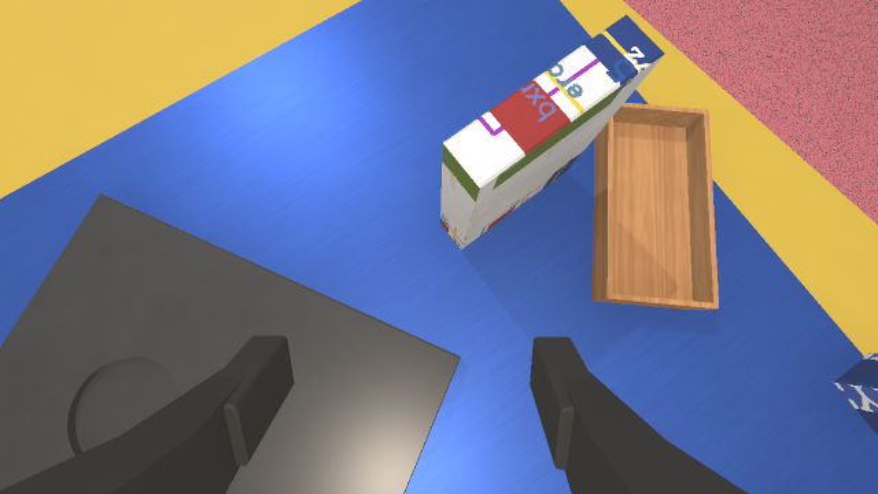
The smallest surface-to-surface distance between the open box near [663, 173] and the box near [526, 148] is 0.6 inches.
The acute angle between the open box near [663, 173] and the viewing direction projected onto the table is 4°.
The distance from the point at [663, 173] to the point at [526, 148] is 5.2 inches.
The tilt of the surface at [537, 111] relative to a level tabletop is 0°.
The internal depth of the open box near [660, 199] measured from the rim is 0.6 inches.
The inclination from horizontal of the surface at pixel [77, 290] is 0°.
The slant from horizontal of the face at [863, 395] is 90°.
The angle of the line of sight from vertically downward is 12°.
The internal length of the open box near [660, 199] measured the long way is 3.7 inches.
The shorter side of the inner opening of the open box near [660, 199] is 1.8 inches.
